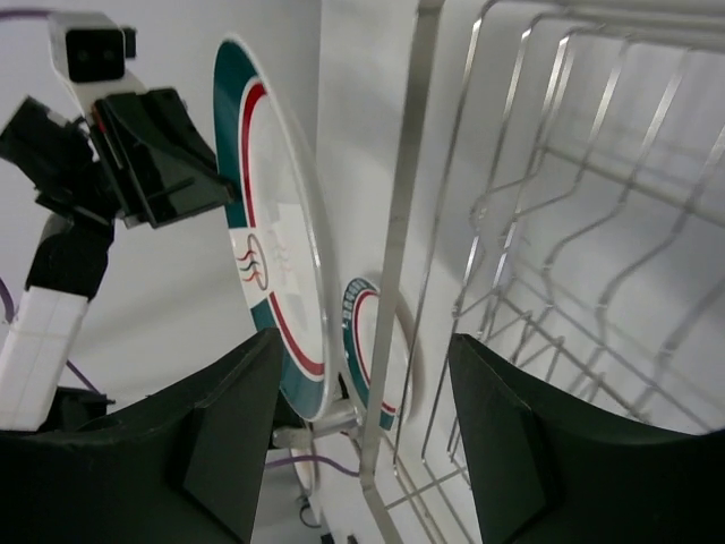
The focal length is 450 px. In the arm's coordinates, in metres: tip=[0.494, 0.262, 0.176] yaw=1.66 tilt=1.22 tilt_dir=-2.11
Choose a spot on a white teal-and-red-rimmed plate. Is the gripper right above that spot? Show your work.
White teal-and-red-rimmed plate: at (278, 223)
Spot straight below the gripper: (692, 278)
Error right in the picture ≈ -0.156 m
Error up in the picture ≈ 0.018 m
Picture right, in the arm's axes = (cos(yaw), sin(yaw)) = (cos(1.66), sin(1.66)) = (-0.089, 0.996)
Picture up, in the arm's axes = (-sin(yaw), cos(yaw)) = (-0.996, -0.089)
Move = error right × picture right + error up × picture up = -0.156 × (-0.089, 0.996) + 0.018 × (-0.996, -0.089) = (-0.004, -0.157) m
Goal = tip + move = (0.494, 0.262) + (-0.004, -0.157) = (0.490, 0.105) m
Distance to move = √((-0.004)² + (-0.157)²) = 0.157 m
Lined up (within 0.02 m)? 0.157 ≥ 0.02, so no
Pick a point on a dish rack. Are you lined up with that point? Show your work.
Dish rack: at (590, 278)
Spot straight below the gripper: (692, 278)
Error right in the picture ≈ -0.060 m
Error up in the picture ≈ -0.015 m
Picture right, in the arm's axes = (cos(yaw), sin(yaw)) = (cos(1.66), sin(1.66)) = (-0.089, 0.996)
Picture up, in the arm's axes = (-sin(yaw), cos(yaw)) = (-0.996, -0.089)
Move = error right × picture right + error up × picture up = -0.060 × (-0.089, 0.996) + (-0.015) × (-0.996, -0.089) = (0.020, -0.058) m
Goal = tip + move = (0.494, 0.262) + (0.020, -0.058) = (0.514, 0.204) m
Distance to move = √(0.020² + (-0.058)²) = 0.061 m
Lined up (within 0.02 m)? 0.061 ≥ 0.02, so no
